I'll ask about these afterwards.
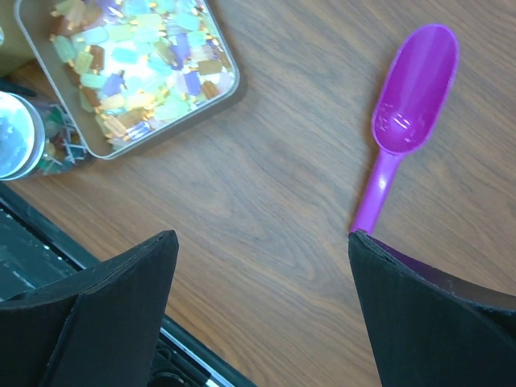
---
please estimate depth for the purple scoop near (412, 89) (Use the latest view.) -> 0.318 metres
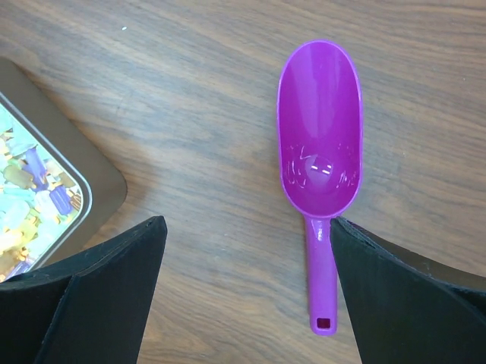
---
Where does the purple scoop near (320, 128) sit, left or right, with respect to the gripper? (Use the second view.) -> Right
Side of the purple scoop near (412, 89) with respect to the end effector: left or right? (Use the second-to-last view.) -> Right
